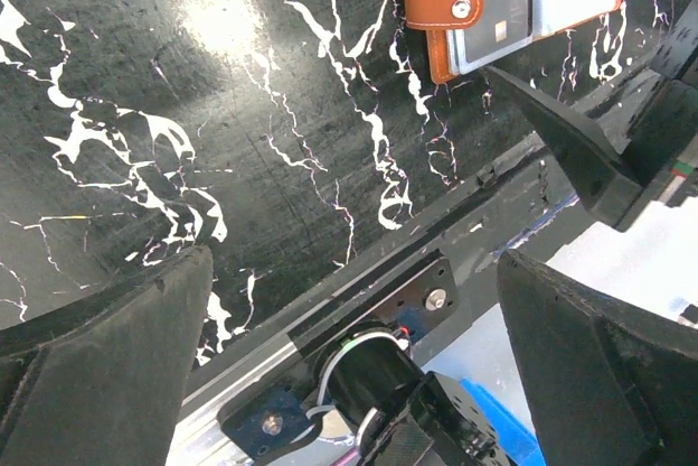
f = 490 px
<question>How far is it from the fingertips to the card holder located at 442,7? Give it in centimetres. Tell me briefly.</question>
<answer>I estimate 15.3 cm.</answer>
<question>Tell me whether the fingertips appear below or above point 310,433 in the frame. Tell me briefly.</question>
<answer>The fingertips appear above point 310,433 in the frame.</answer>
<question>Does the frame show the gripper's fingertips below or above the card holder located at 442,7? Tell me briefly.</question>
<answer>The gripper's fingertips appear below the card holder located at 442,7 in the frame.</answer>
